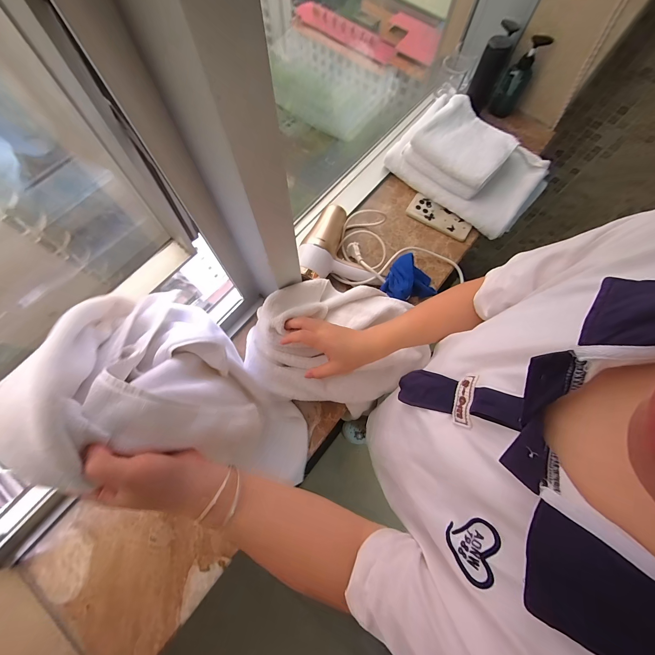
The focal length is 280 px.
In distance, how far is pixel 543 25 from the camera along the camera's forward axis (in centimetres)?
69.1

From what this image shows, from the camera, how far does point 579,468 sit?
0.189 meters

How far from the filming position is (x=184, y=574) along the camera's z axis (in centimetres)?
48.9

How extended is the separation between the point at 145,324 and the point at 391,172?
69.3 centimetres

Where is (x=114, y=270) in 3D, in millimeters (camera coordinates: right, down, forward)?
(-497, -134, 657)

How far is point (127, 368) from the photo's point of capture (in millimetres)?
362

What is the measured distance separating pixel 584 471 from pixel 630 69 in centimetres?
118.2

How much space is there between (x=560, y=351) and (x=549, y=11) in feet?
3.177

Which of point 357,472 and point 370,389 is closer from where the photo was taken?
point 370,389

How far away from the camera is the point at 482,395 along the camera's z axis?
252mm

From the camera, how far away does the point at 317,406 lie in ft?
1.899

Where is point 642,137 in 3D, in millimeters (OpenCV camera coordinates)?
(955, -578, 855)

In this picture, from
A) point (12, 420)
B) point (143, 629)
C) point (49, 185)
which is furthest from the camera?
point (49, 185)

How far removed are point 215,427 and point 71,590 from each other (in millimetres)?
473

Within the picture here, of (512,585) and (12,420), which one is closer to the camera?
(512,585)

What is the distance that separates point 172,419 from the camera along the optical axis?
0.290 meters

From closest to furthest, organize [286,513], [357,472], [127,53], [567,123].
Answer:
[127,53], [286,513], [567,123], [357,472]

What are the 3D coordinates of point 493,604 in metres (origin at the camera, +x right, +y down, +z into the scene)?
(0.116, 0.193, 0.197)

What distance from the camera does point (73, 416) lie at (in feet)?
0.813

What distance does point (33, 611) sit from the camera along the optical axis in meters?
0.460

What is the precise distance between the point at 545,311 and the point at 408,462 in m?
0.214

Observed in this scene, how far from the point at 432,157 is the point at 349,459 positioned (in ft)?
3.969

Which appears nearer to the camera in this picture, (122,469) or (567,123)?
(122,469)
